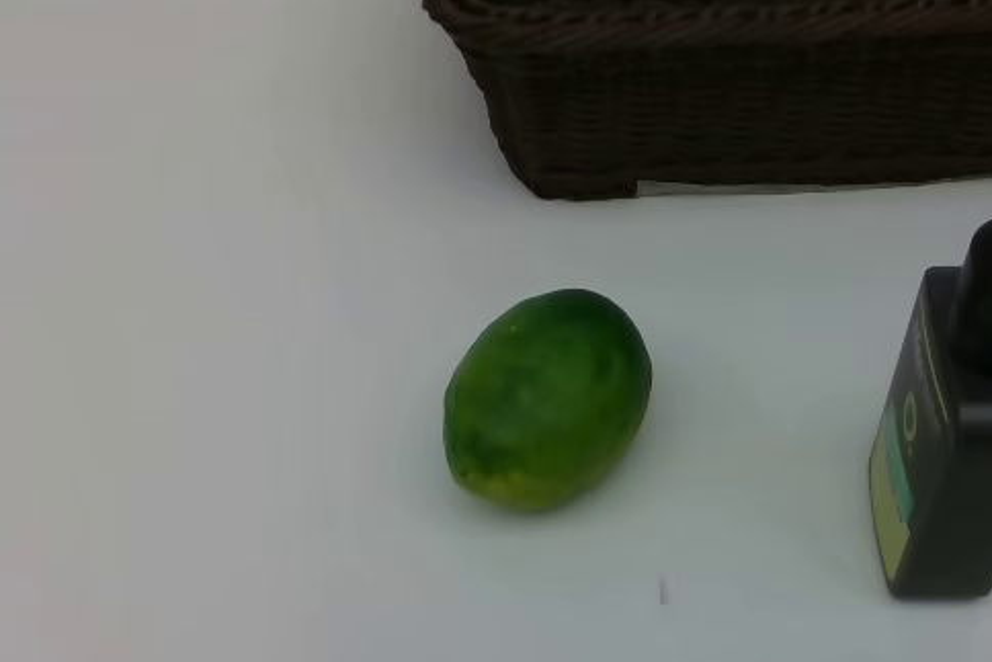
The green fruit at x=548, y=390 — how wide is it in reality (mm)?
61 millimeters.
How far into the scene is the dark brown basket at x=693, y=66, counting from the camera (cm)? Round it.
46 centimeters.
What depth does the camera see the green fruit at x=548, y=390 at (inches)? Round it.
15 inches.
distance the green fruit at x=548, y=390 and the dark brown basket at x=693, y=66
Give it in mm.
149 millimeters.
